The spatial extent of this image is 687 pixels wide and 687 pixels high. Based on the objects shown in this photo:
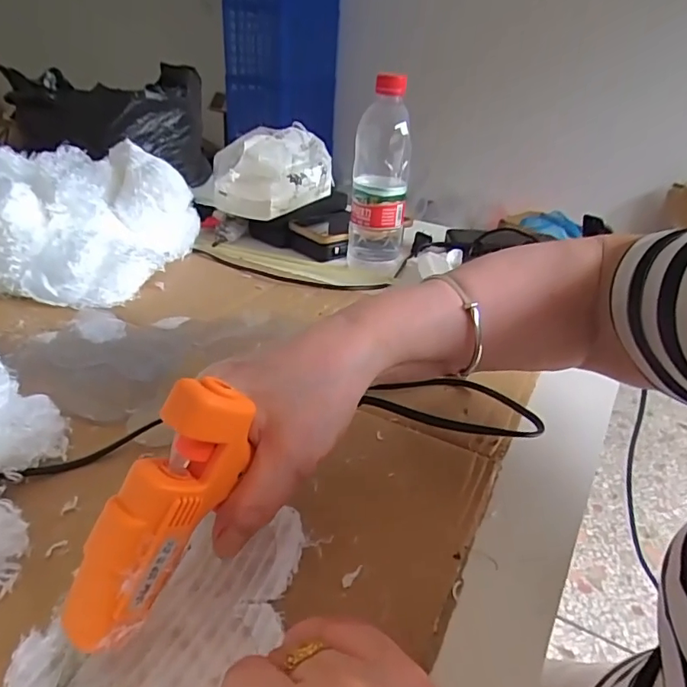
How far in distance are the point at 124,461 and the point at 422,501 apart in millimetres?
185

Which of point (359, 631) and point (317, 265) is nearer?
point (359, 631)

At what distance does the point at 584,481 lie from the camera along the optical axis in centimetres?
36.5

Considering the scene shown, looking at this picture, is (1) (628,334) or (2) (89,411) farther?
(2) (89,411)

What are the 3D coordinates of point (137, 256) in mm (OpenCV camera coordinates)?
(-209, -88, 530)

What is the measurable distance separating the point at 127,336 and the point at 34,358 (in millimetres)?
72

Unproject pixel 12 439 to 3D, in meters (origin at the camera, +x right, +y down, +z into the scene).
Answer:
(-0.197, 0.057, 0.311)

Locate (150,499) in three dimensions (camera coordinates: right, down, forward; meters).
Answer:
(-0.071, 0.057, 0.192)

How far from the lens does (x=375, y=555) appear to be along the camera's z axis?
0.280 m

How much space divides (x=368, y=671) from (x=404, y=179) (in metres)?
0.541

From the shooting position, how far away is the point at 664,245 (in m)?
0.302

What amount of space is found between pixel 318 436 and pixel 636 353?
208 millimetres

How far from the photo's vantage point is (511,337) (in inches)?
12.37

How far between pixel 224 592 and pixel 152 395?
173 millimetres

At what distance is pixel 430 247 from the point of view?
2.369ft

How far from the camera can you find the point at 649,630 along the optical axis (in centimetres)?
110.4

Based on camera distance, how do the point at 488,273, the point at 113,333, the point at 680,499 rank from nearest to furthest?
the point at 488,273 → the point at 113,333 → the point at 680,499

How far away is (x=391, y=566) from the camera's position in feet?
0.904

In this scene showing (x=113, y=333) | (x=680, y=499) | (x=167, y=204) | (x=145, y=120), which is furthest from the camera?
(x=680, y=499)

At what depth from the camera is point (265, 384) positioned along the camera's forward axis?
0.232 m

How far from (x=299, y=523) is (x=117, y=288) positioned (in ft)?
1.122

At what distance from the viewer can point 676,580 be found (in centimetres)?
24.0

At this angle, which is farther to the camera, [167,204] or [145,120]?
[145,120]
